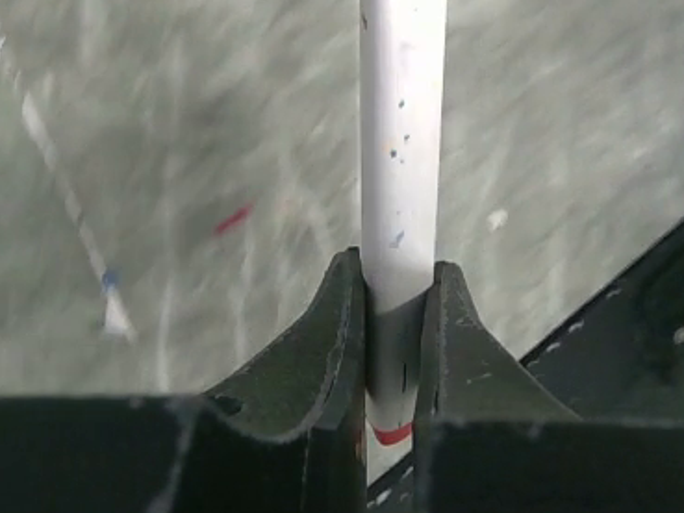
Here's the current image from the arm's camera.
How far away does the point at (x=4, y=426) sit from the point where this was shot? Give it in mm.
~38 millimetres
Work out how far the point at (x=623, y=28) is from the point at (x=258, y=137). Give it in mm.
~245 millimetres
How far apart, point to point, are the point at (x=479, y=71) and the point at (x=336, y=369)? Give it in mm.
~267 millimetres
